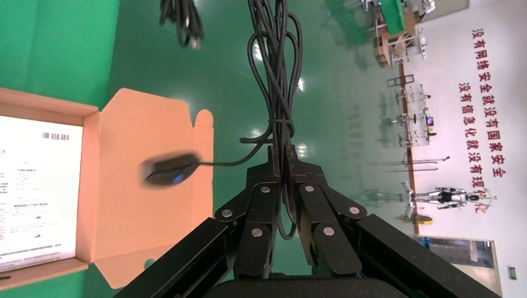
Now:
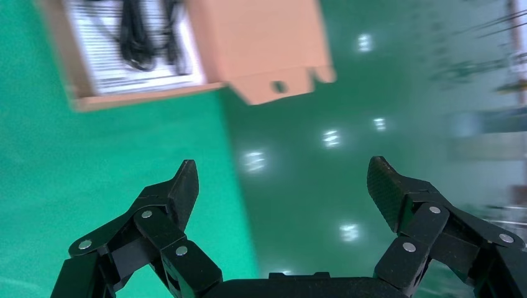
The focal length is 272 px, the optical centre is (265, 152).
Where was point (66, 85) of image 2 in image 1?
out of view
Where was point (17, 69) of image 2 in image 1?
out of view
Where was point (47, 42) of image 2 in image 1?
out of view
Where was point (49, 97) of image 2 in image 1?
out of view
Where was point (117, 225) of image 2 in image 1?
on the gripper
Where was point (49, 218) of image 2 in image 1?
out of view
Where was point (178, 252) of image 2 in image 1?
on the gripper
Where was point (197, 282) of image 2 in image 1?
on the gripper
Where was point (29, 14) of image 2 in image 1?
out of view
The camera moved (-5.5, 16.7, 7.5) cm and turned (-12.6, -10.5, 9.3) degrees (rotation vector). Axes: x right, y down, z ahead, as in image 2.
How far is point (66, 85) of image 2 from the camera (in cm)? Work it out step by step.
Same point in image 1: out of view, so can't triangulate
Depth ~ 33.5 cm
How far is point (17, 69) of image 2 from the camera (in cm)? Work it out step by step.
Same point in image 1: out of view, so can't triangulate
Depth ~ 30.4 cm
